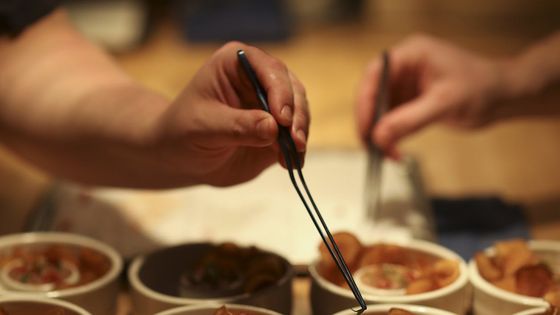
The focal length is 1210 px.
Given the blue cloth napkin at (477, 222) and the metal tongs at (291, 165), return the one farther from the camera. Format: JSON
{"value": "blue cloth napkin"}

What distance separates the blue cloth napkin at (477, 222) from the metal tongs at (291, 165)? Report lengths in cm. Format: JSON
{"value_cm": 38.1}

